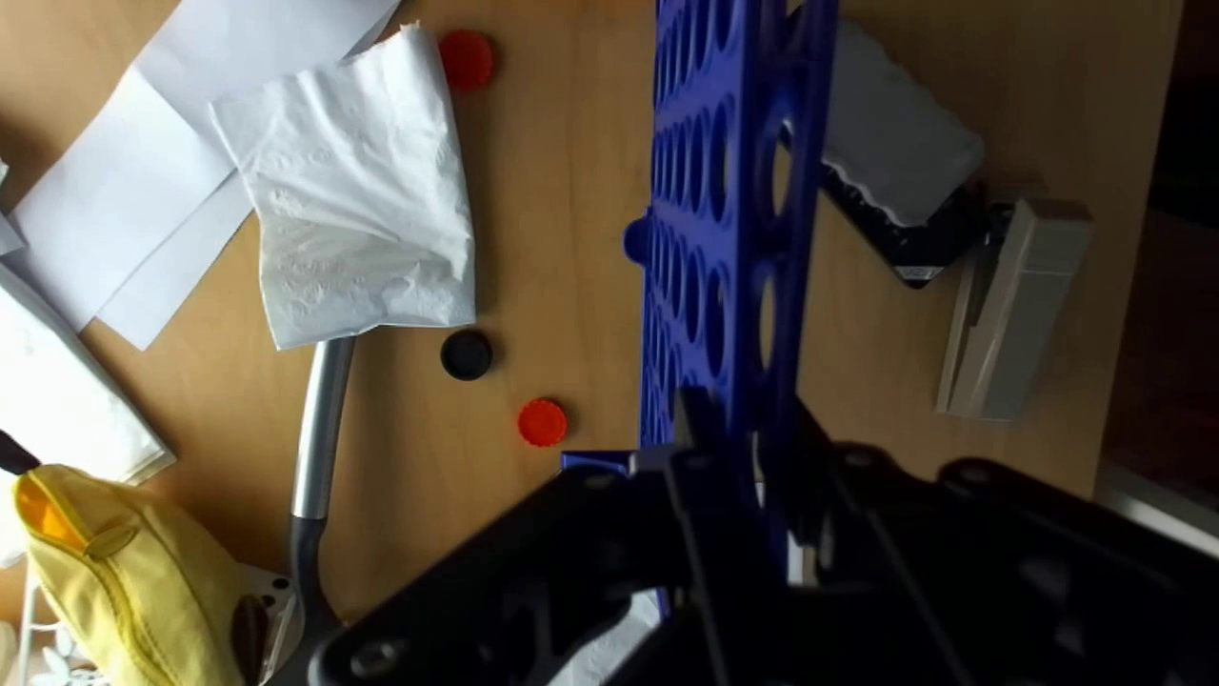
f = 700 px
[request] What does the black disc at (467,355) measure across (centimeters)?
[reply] Probably around 3.3 centimeters.
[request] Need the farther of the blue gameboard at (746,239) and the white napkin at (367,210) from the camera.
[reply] The white napkin, by depth.
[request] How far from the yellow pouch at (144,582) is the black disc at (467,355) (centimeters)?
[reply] 22.8 centimeters
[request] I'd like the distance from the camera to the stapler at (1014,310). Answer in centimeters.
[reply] Depth: 36.6 centimeters.
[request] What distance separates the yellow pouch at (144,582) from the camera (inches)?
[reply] Maybe 16.1 inches.
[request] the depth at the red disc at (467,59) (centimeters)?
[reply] Estimated at 38.5 centimeters.
